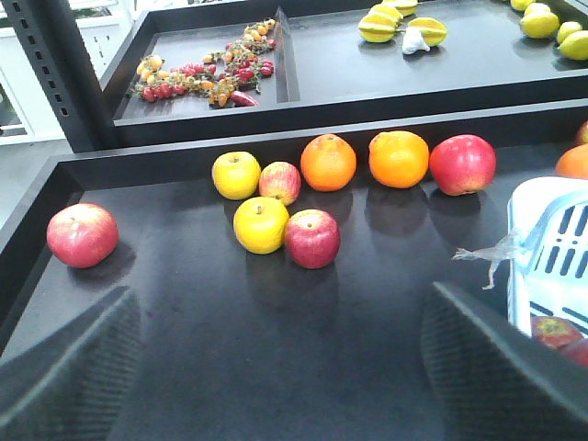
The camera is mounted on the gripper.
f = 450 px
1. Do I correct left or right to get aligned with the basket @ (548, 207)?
Looks like right.
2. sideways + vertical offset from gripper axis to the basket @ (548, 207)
It's 8.8 in right and 2.9 in down.
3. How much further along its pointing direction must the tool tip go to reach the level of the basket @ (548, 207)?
About 9.7 in along the axis.
